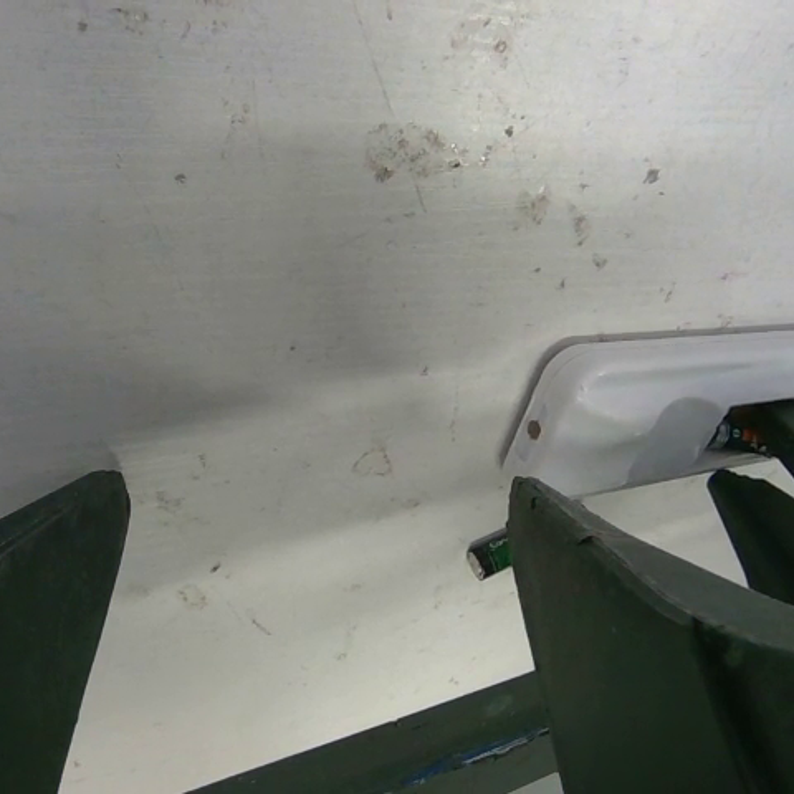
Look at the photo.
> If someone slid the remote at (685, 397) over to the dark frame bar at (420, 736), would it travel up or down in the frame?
down
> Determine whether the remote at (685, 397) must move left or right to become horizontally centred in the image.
left
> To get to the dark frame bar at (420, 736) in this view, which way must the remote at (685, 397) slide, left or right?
left
